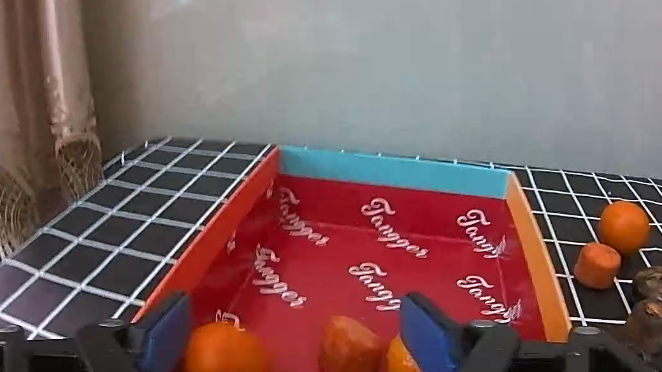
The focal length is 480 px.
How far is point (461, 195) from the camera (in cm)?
31.1
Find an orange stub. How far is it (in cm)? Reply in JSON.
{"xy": [348, 348], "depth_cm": 20.1}
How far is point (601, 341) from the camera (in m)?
0.083
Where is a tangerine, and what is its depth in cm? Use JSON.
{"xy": [228, 365], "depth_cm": 18.1}
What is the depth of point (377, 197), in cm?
32.9
